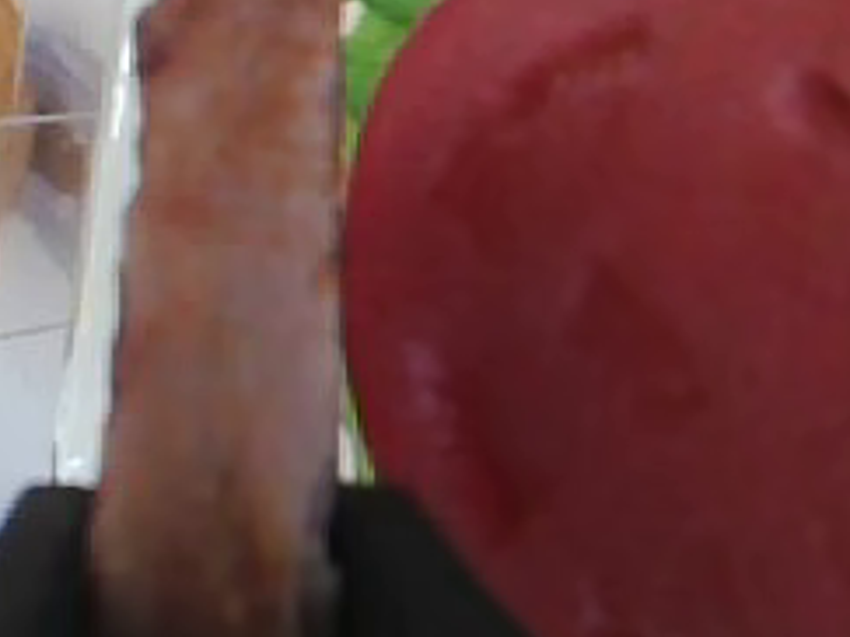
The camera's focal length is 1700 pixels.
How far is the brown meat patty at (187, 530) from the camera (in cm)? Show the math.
Real span ~ 1.4 cm
Endpoints: (90, 531), (328, 530)
Apparent span = sqrt((328 - 90)**2 + (531 - 530)**2) = 238 px
Depth = focal length * real span / apparent span = 1700 * 1.4 / 238 = 10.0 cm
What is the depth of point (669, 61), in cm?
15.0
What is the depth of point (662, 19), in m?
0.150
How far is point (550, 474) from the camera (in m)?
0.167
